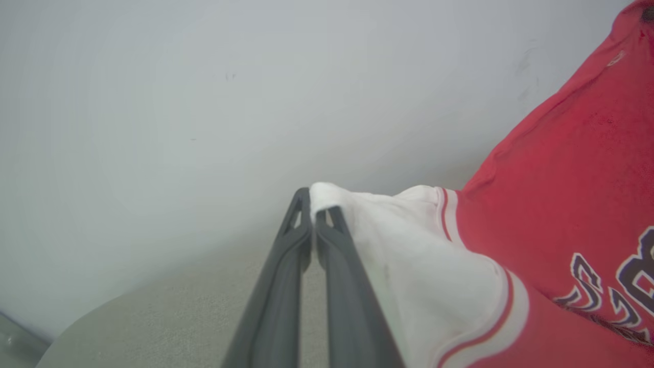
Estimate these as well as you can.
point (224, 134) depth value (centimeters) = 50
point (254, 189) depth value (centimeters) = 57
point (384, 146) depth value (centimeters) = 60
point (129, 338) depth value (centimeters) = 30
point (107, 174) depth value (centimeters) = 47
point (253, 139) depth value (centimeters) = 52
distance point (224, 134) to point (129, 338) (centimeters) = 35
